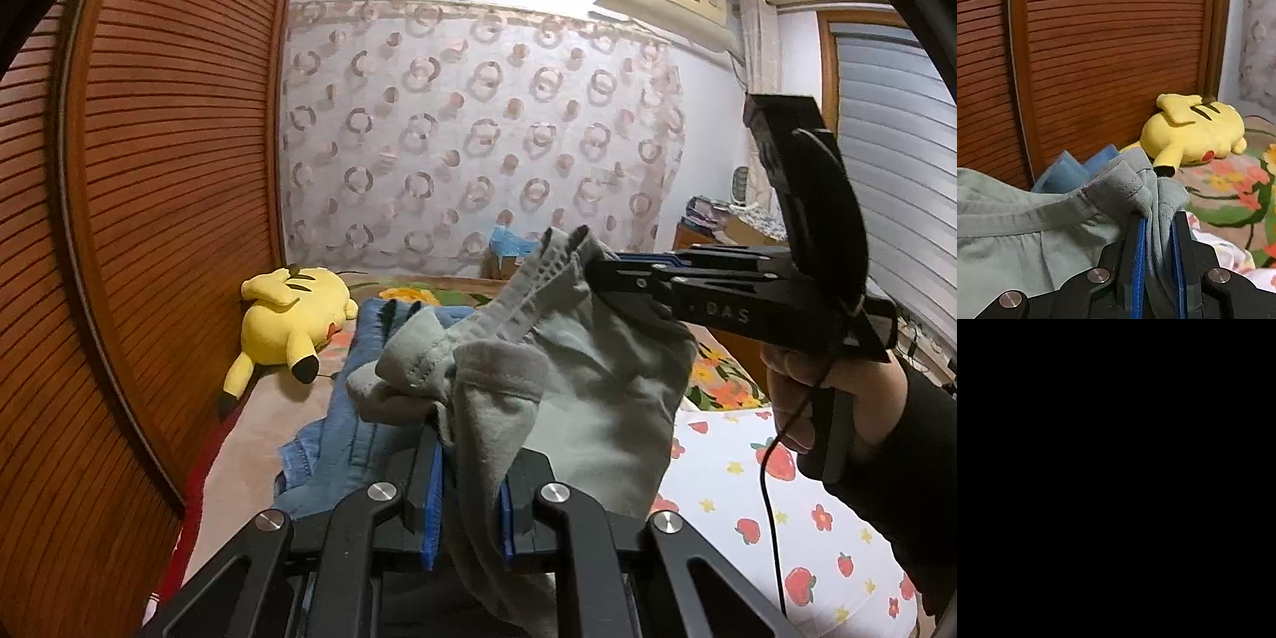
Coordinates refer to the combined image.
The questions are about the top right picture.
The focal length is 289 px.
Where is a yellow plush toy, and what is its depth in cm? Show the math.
Position in the image: (1197, 127)
Opposite edges: (1170, 94), (1193, 164)
Span in pixels = √((1193 - 1170)² + (164 - 94)²) = 74 px
True span ≈ 23.2 cm
Distance from the camera = focal length · true span / span in pixels = 289 · 23.2 / 74 = 90.6 cm
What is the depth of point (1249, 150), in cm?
101.4
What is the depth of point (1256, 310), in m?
0.06
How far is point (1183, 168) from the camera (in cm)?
85.9
